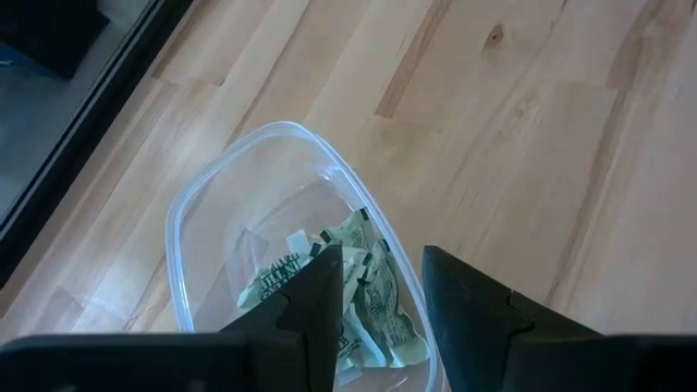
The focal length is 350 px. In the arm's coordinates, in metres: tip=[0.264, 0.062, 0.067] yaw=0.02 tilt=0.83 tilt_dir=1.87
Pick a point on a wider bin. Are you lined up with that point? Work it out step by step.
Wider bin: pixel (279, 186)
Where the gripper would land if lowered vertically: (412, 294)
Gap right in the image ≈ -0.078 m
Gap up in the image ≈ 0.069 m
Image right, in the arm's axes = (cos(yaw), sin(yaw)) = (cos(0.02), sin(0.02)) = (1.000, 0.020)
Image up, in the arm's axes = (-sin(yaw), cos(yaw)) = (-0.020, 1.000)
Move = gap right · image right + gap up · image up = -0.078 · (1.000, 0.020) + 0.069 · (-0.020, 1.000) = (-0.079, 0.067) m
Target = tip + move = (0.264, 0.062) + (-0.079, 0.067) = (0.185, 0.129) m
Distance to move = √((-0.079)² + 0.067²) = 0.104 m
Lined up (within 0.02 m)? 0.104 ≥ 0.02, so no
